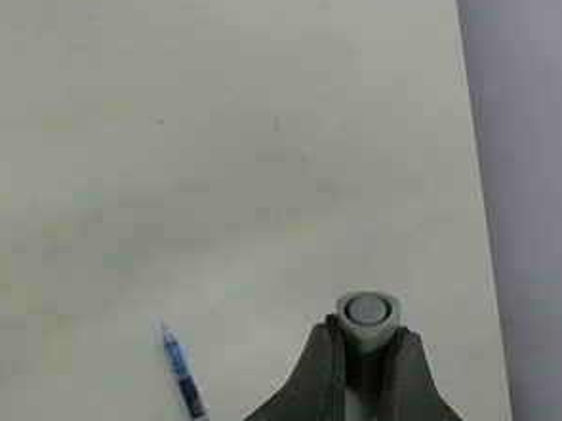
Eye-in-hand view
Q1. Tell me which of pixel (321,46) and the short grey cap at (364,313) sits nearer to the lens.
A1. The short grey cap at (364,313).

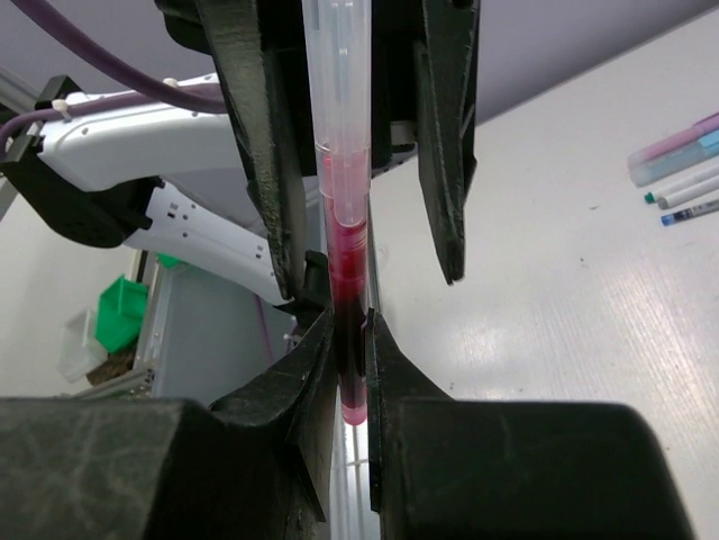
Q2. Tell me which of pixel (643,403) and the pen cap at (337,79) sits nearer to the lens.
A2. The pen cap at (337,79).

